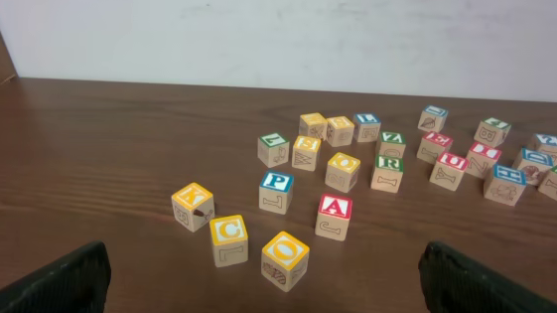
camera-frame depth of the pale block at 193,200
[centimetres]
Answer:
31.1 centimetres
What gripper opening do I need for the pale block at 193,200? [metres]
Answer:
0.044 metres
